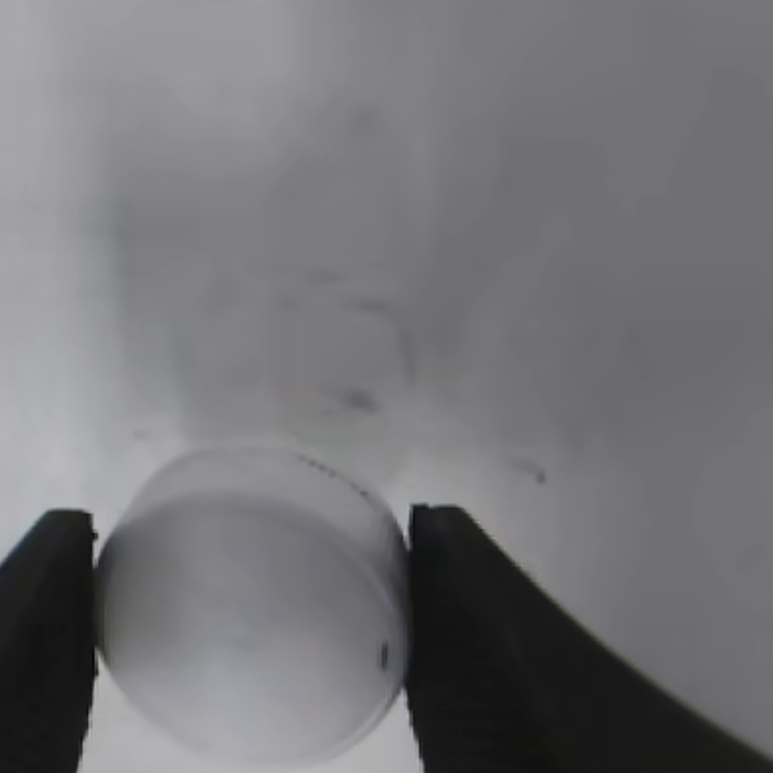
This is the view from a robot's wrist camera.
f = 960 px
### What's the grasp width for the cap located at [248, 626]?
3.6 centimeters

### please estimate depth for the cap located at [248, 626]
10.8 centimeters

